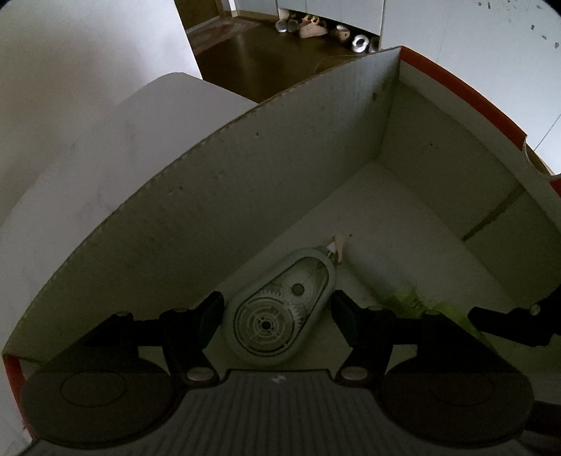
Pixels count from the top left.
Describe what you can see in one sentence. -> Two black gripper fingers reach into a white box with red edges, on either side of a pale correction tape dispenser, with a partly hidden clear and green item nearby and some shoes on the floor in the background.
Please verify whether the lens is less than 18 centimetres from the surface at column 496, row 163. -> yes
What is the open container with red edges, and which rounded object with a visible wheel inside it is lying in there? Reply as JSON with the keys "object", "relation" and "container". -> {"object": "pale correction tape dispenser", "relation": "in", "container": "white box with red edges"}
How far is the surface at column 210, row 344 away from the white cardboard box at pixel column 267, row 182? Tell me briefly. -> Just about 11.3 centimetres.
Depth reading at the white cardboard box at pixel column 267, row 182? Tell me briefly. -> Roughly 13.5 centimetres.
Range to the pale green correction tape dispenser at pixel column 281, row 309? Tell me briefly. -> Depth: 14.9 centimetres.
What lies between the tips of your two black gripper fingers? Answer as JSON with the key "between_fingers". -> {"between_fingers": "pale correction tape dispenser"}
